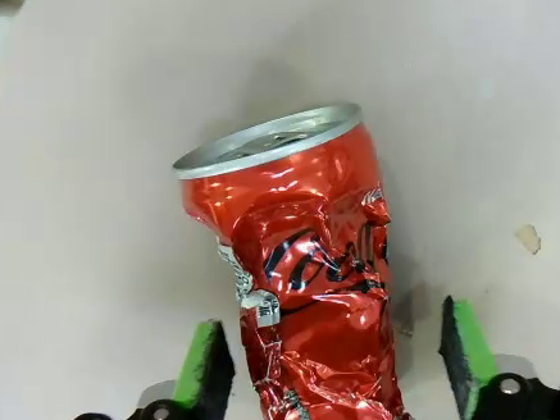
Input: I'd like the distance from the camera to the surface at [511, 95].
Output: About 129 millimeters.
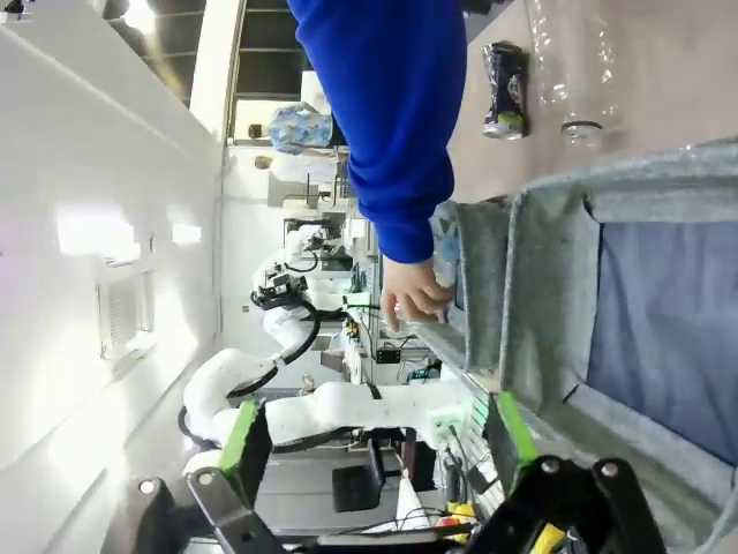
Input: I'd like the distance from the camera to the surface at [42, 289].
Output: About 1832 millimeters.
